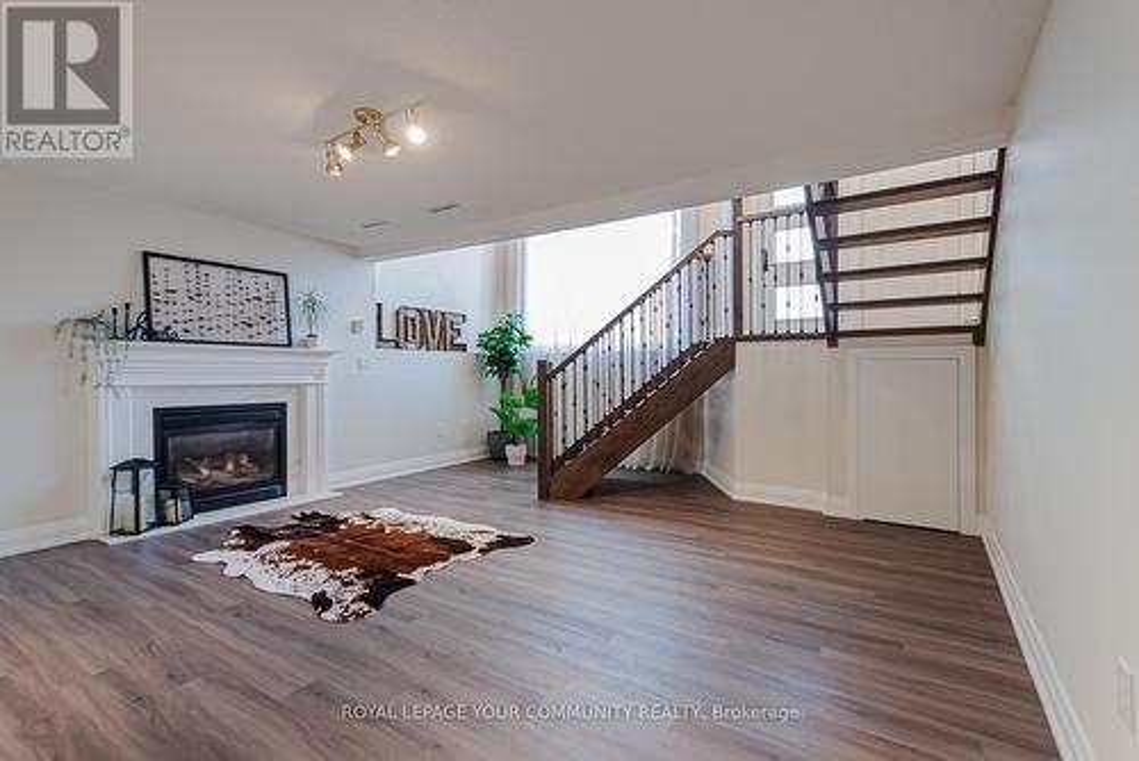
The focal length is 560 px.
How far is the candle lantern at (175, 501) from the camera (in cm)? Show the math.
Endpoints: (175, 482), (175, 525)
Physical span ~ 31.3 cm
Span in the image = 525 - 482 = 43 px
Distance from the camera = focal length * physical span / span in the image = 560 * 31.3 / 43 = 407.6 cm
